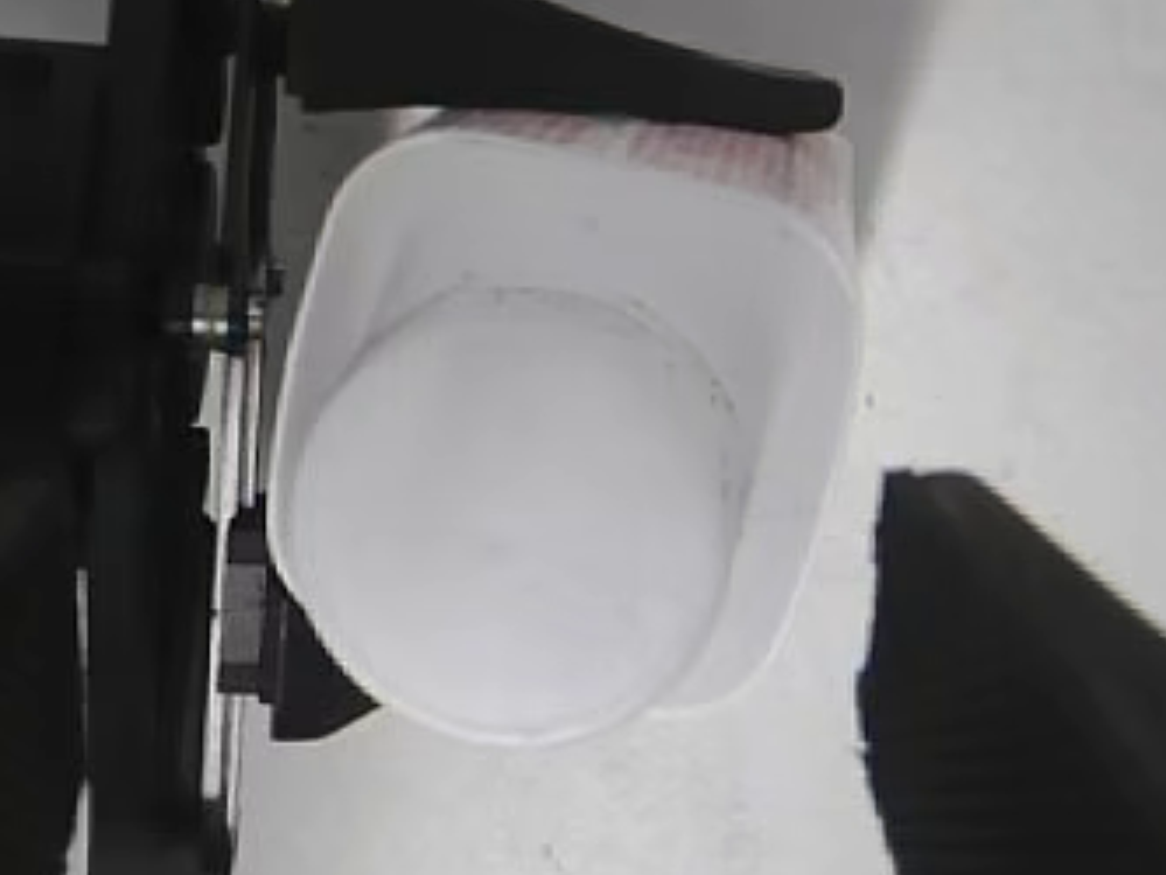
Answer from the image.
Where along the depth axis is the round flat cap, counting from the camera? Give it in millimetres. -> 146 mm.
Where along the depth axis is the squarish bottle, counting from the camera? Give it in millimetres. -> 167 mm.
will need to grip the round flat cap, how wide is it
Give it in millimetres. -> 39 mm.
